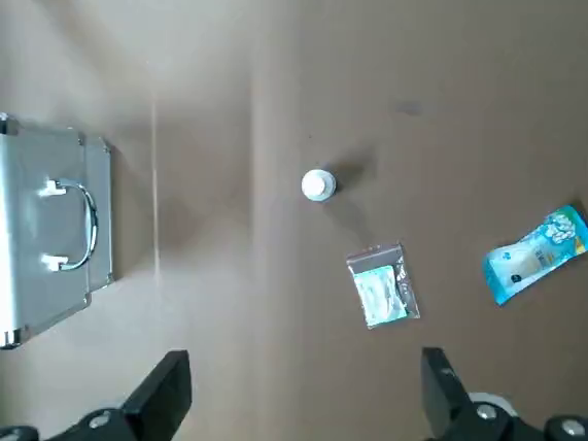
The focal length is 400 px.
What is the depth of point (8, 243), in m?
0.461
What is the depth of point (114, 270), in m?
0.689
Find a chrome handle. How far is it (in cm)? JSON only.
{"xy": [58, 263], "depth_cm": 54.0}
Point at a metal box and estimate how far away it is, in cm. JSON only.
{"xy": [56, 195], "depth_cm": 54.1}
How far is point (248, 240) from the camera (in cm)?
66.4
